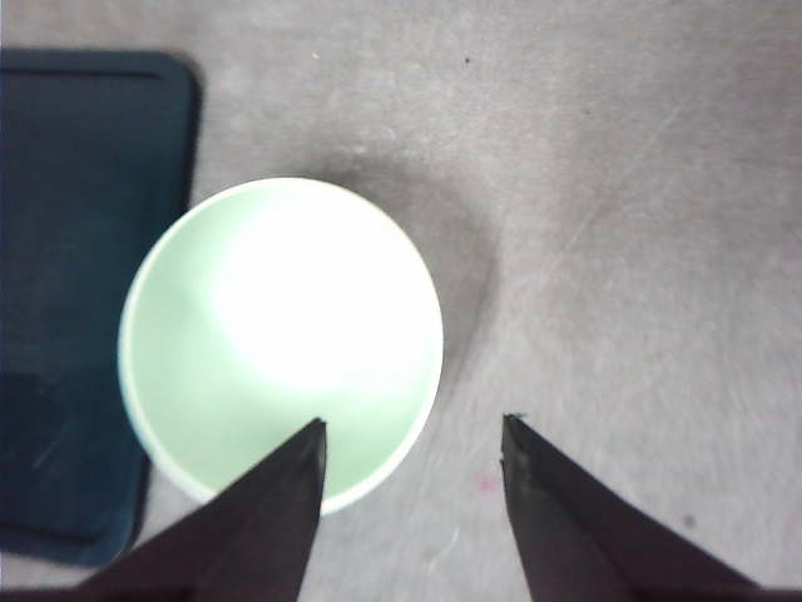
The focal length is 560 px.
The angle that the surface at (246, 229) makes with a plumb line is 18 degrees.
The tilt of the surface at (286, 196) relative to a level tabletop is 74 degrees.
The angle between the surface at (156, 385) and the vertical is 22 degrees.
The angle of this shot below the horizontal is 80 degrees.
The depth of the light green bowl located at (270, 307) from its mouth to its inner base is 2 inches.
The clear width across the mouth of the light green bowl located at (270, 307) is 5 inches.
